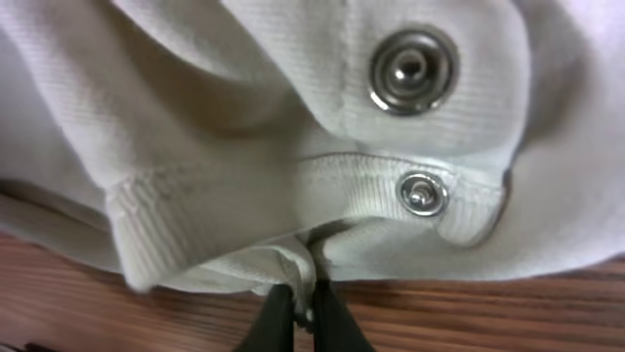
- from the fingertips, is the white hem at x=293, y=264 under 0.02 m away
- yes
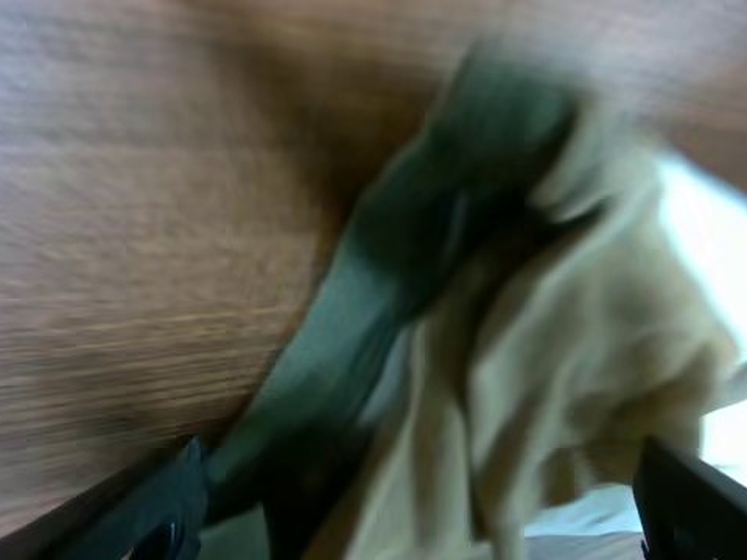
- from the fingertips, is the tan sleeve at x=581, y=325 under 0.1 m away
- yes
